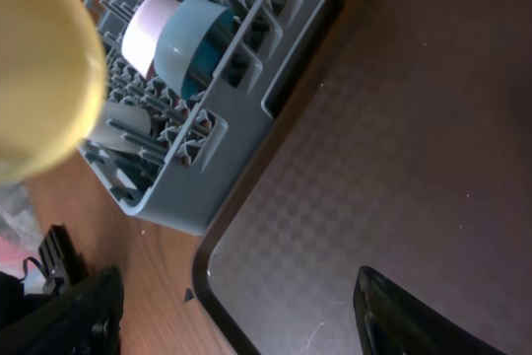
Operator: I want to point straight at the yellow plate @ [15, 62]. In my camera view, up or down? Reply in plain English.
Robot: Up, as the camera sees it.
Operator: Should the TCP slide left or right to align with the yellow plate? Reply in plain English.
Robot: For the yellow plate, it's left.
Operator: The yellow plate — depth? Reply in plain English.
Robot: 23.2 cm, roughly.
